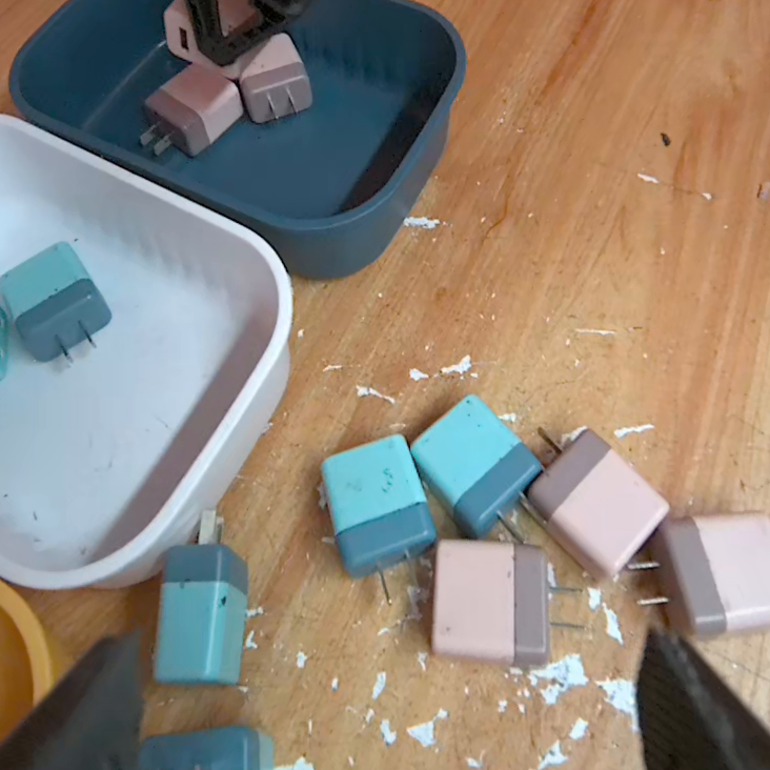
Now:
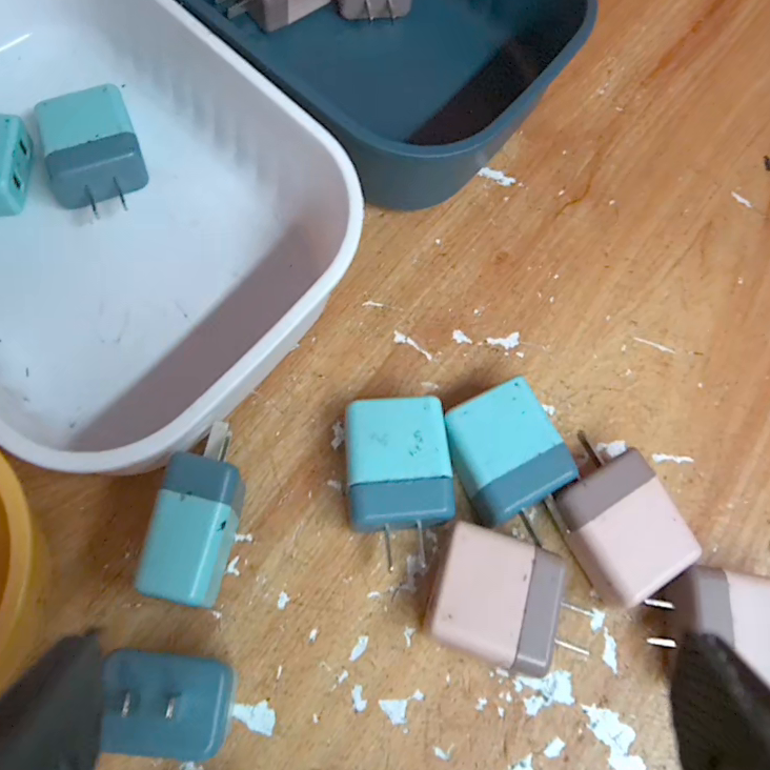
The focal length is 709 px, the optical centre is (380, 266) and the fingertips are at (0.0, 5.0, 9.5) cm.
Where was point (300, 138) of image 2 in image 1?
[228, 242]
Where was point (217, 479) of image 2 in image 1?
[210, 560]
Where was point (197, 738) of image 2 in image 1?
out of view
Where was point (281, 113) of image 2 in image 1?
[207, 225]
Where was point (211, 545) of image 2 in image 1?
[217, 621]
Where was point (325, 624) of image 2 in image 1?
[344, 670]
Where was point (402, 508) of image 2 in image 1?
[386, 543]
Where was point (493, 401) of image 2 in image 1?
[450, 422]
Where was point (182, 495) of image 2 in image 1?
[181, 584]
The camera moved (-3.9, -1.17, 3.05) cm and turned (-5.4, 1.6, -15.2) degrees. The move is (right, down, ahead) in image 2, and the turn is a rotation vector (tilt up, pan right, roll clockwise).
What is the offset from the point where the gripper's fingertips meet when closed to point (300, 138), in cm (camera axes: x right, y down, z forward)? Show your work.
In image 1: (228, 242)
Lens distortion: small
With the camera's turn undone = (228, 242) rotated by (5.4, -1.6, 15.2) degrees = (226, 133)
Shift in x = 226 − 300 = -74 px
Pixels from centre = 226 − 380 = -154 px
Depth = (focal length × move right − pixels from centre × move ahead) ÷ shift = (709 × (-3.9) − (-154) × 3.05) ÷ (-74) = (-2765.1 − (-469.7)) ÷ (-74) = -2295.4 ÷ (-74) = 31.0 cm
Right of the camera ≈ -3.5 cm
Down from the camera ≈ -5.3 cm
From the fingertips = (right, down, depth) − fingertips = (-3.5, -5.3, 31.0) − (0.0, 5.0, 9.5) = (-3.5, -10.3, 21.5) cm
Would the fingertips close on that exact spot? no
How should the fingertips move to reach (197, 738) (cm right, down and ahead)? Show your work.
In image 1: out of view, so can't triangulate
Estimated depth ≈ 21.7 cm
Right of the camera ≈ -5.6 cm
Down from the camera ≈ 13.6 cm
From the fingertips = (right, down, depth) − fingertips = (-5.6, 13.6, 21.7) − (0.0, 5.0, 9.5) = (-5.6, 8.6, 12.2) cm
Would the fingertips close on that exact spot? no
